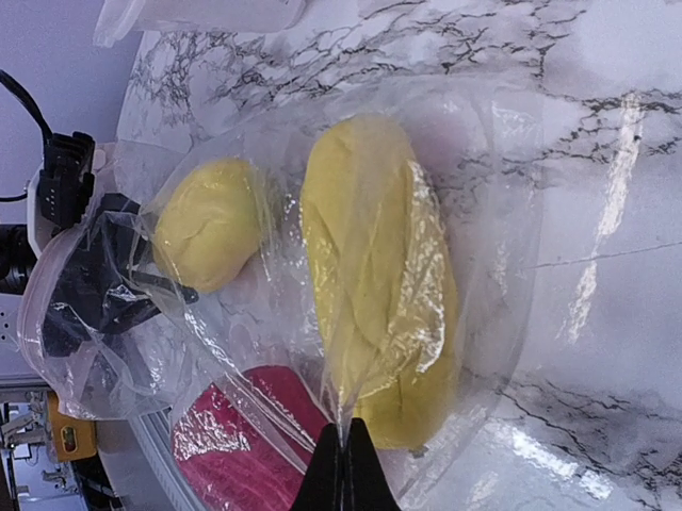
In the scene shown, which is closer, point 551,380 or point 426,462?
point 551,380

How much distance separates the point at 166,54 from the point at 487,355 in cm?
48.7

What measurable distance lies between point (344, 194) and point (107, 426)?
76.8 cm

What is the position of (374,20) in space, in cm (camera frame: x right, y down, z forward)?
(2.2, -11.9, 16.1)

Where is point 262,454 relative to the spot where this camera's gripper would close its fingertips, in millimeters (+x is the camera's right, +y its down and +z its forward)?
(-30, 32, 42)

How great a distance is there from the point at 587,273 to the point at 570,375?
0.034 m

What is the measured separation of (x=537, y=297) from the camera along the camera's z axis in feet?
0.358

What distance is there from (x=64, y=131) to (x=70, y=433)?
2.289 ft

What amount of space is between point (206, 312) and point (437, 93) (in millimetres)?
207

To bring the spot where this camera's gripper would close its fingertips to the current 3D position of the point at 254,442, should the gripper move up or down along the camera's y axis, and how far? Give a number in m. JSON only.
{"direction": "down", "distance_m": 0.028}

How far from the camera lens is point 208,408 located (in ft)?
0.494

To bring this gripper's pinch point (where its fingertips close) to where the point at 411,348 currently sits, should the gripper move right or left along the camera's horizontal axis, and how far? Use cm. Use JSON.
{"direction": "right", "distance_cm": 2.4}

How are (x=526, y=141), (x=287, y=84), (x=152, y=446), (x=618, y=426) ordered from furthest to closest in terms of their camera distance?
1. (x=152, y=446)
2. (x=287, y=84)
3. (x=526, y=141)
4. (x=618, y=426)

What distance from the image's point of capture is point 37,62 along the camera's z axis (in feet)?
1.551

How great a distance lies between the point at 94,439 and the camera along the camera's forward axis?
2.337 feet

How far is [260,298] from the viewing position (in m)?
0.213

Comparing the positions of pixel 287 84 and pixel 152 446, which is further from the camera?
pixel 152 446

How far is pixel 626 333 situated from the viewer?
0.285 ft

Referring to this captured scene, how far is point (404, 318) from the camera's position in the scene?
11.3 centimetres

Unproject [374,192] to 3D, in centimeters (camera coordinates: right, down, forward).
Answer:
(1.4, -2.0, 12.1)

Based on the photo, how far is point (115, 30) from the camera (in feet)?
0.434

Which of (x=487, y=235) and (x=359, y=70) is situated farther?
(x=359, y=70)

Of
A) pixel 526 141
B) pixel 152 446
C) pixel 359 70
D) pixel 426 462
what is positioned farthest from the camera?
pixel 152 446

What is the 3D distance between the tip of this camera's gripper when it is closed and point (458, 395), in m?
0.057

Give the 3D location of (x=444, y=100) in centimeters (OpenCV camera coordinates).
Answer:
(4.5, -6.1, 13.4)

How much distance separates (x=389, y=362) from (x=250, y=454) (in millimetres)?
77

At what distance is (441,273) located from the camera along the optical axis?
0.112 meters
